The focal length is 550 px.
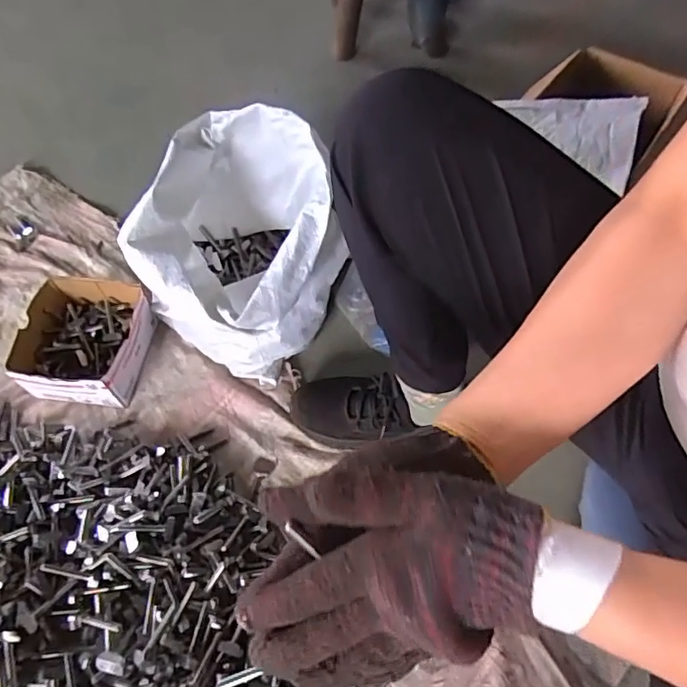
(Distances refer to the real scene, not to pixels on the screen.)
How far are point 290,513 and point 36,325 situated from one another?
1.924ft

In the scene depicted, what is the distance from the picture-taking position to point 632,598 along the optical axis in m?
0.244

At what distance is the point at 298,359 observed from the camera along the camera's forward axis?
769 millimetres

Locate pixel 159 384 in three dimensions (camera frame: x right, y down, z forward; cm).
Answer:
(-25.0, 5.5, 74.7)

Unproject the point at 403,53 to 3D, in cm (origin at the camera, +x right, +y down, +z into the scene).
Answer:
(12.4, -59.7, 113.2)

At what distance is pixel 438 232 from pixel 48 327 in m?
0.575

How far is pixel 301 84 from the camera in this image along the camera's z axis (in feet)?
3.654

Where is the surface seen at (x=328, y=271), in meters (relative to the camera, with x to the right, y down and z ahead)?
(-0.019, -0.091, 0.690)

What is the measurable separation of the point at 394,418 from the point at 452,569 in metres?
0.369

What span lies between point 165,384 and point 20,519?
228mm

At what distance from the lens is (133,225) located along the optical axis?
588mm

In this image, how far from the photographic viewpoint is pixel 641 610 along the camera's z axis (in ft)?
0.799

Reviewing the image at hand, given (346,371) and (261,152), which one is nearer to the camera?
(261,152)

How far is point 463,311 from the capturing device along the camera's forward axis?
1.522ft

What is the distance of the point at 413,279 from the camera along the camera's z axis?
45.4cm

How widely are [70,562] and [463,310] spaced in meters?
0.492

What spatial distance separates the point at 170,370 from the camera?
75.5cm

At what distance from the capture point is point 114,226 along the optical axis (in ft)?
2.890

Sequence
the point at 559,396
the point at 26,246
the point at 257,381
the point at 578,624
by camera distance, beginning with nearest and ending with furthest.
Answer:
the point at 578,624 < the point at 559,396 < the point at 257,381 < the point at 26,246

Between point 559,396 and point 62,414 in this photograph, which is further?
point 62,414

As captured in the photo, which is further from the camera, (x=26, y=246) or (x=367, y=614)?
(x=26, y=246)

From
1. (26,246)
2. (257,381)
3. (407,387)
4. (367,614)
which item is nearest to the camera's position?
(367,614)

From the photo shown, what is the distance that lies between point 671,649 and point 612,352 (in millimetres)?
146
